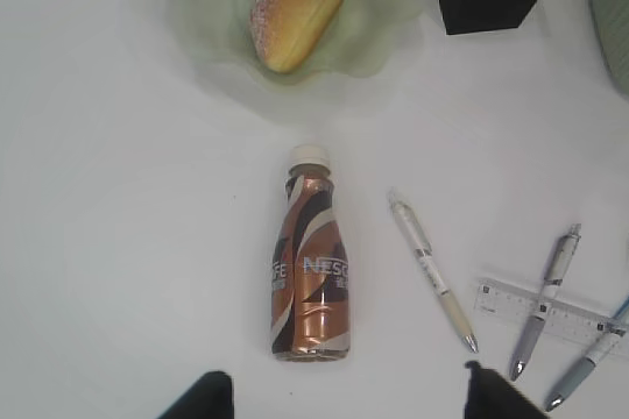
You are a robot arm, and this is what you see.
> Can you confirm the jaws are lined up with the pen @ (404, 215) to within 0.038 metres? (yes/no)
no
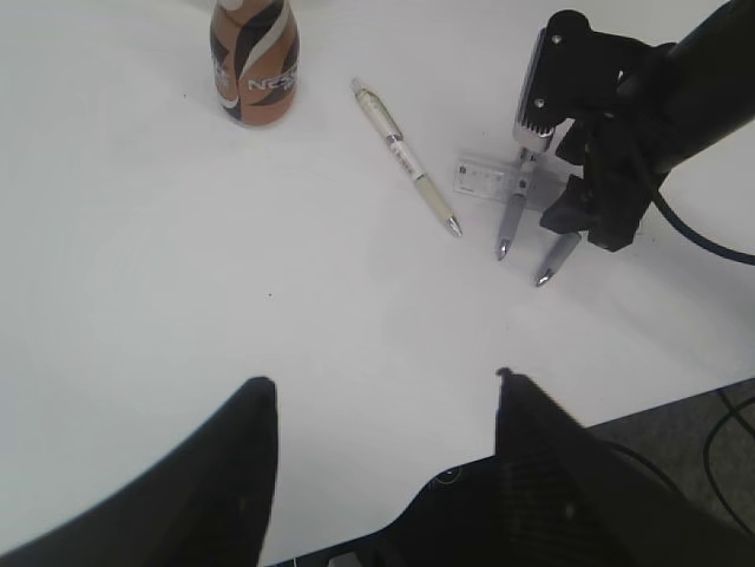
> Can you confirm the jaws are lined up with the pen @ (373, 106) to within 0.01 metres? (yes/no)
no
